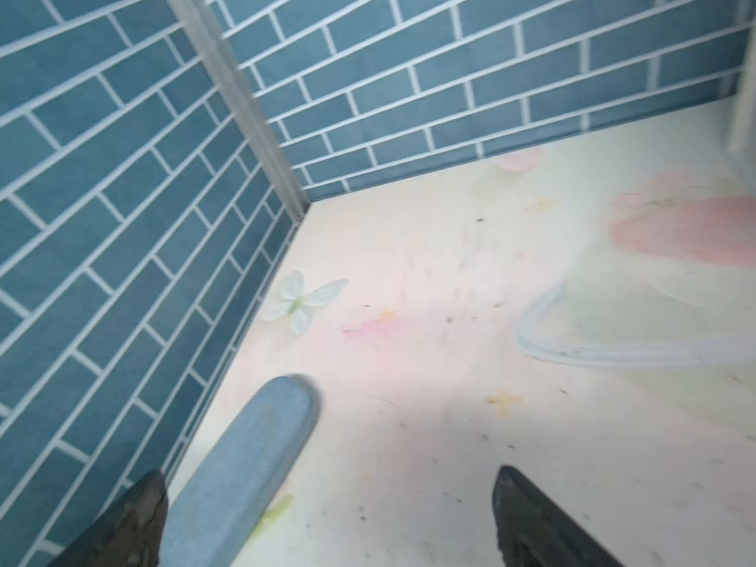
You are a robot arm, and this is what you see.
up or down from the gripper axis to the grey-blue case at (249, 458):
down
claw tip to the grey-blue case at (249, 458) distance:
234mm
